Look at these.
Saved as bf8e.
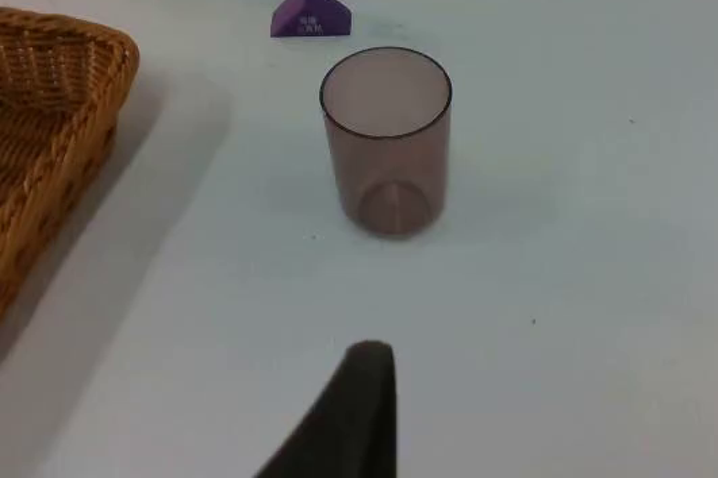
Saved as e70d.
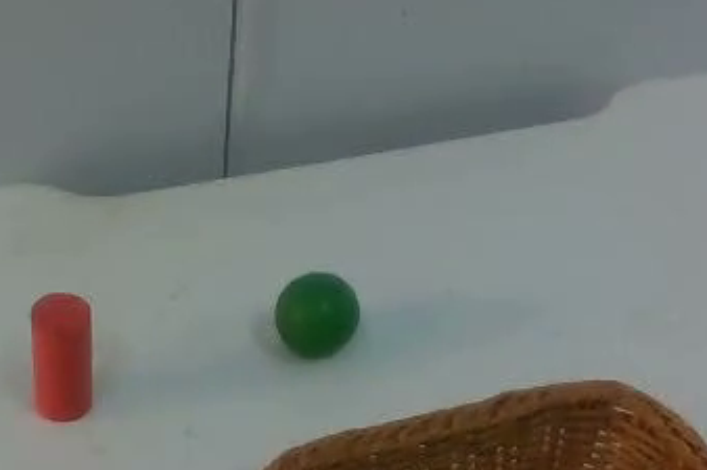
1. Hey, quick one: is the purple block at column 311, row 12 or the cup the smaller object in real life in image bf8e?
The purple block.
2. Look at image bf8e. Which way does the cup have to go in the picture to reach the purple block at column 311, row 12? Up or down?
Up.
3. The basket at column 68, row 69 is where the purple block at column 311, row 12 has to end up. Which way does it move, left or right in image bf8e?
Left.
